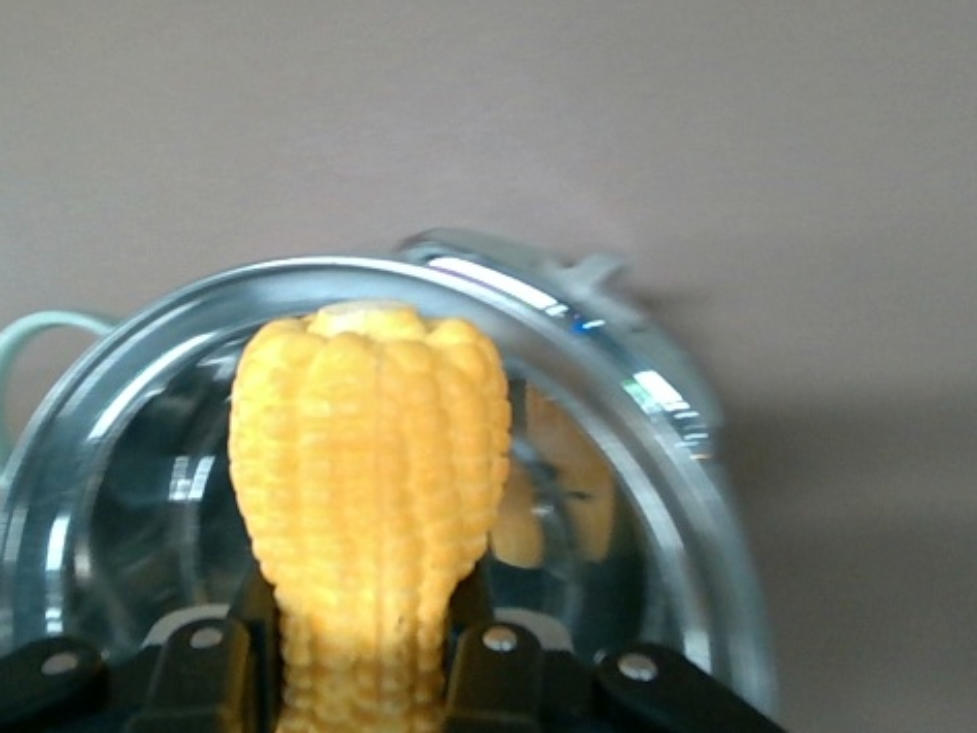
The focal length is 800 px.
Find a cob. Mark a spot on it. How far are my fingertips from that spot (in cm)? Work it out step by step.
Where the fingertips would meet: at (378, 579), depth ≈ 16.4 cm
Cob: at (368, 502), depth ≈ 12.4 cm
Ahead = object depth - fingertip depth = 12.4 - 16.4 = -4.0 cm
Right of the fingertips ≈ 0.1 cm
Down from the fingertips ≈ -2.6 cm
Distance = √(ahead² + right² + down²) = √((-4.0)² + 0.1² + (-2.6)²) = 4.8 cm
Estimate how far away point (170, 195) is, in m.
0.392
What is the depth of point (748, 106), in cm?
32.7
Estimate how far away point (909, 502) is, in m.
0.312
